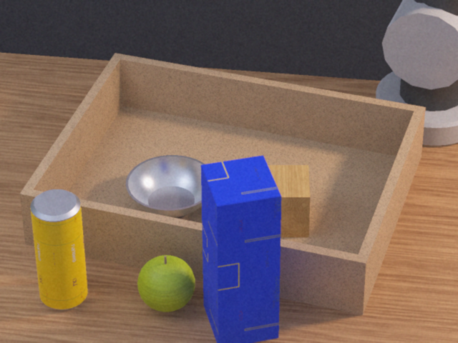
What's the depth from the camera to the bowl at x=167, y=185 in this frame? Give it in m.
1.91
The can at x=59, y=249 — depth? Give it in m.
1.69
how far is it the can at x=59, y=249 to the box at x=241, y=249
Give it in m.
0.20
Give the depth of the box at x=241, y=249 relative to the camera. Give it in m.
1.62
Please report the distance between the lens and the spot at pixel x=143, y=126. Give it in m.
2.02
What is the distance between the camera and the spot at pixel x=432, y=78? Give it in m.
1.93
